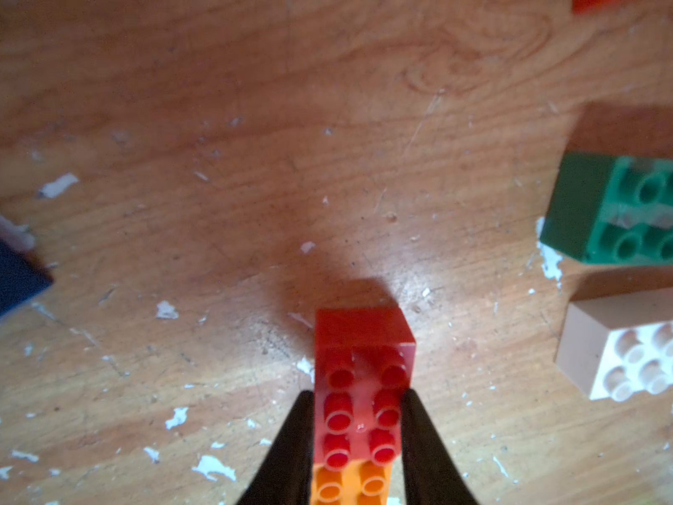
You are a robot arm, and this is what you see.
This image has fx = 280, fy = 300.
### With sorted(objs, key=lambda o: -o.x), would the green brick at <634, 211> appear after or before a detection at the image's centre column?
Before

### If you spun the picture half a turn, which of the green brick at <634, 211> or the white plastic brick at <648, 341> would sit lower in the frame?
The green brick

### Which side of centre would the green brick at <634, 211> appear on in a copy of this photo wrongly mirrored left-to-right once, right or left?
Left

